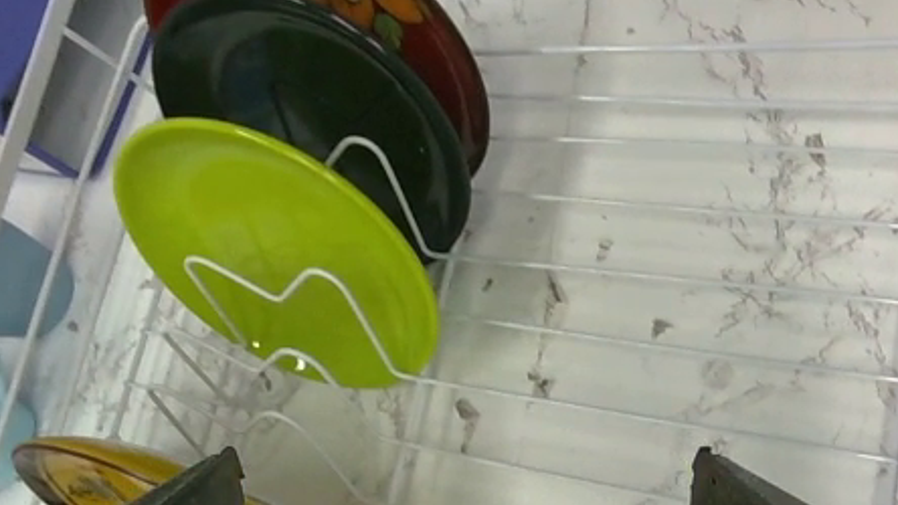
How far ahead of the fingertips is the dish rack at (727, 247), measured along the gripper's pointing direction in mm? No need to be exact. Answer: 176 millimetres
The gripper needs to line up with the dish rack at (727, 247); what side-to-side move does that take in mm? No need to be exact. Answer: right 112 millimetres
